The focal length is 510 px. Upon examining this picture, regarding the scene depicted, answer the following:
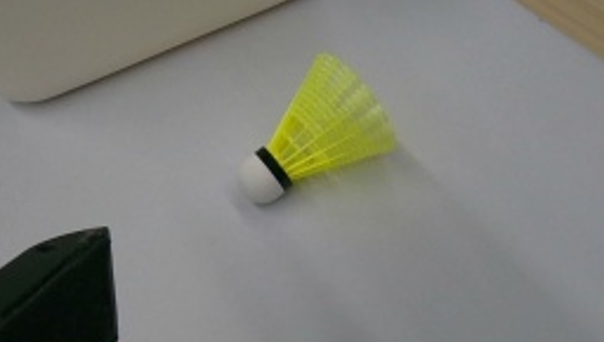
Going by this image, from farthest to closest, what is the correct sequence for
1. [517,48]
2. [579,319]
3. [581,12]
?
1. [581,12]
2. [517,48]
3. [579,319]

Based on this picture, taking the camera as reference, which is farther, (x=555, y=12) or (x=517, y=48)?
(x=555, y=12)

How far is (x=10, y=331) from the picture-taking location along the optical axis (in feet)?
0.202

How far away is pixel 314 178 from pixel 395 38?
13.1 cm

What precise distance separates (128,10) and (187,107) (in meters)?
0.064

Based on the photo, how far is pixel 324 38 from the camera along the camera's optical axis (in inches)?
14.16

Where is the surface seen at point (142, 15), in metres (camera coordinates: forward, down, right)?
(0.316, -0.093, -0.095)

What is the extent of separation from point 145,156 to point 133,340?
0.110 meters

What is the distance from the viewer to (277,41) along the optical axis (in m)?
0.359

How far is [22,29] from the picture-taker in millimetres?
282

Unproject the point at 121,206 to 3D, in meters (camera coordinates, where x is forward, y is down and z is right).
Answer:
(0.280, 0.020, -0.098)

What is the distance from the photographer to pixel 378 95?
1.069ft

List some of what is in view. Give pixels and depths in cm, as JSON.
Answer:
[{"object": "shuttlecock", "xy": [322, 128], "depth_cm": 25.8}]

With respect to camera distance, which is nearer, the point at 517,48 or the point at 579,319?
the point at 579,319

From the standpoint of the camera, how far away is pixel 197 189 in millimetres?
286

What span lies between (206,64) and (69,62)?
83 mm

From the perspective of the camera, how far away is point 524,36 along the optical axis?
1.174ft

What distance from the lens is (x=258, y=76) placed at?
0.339m
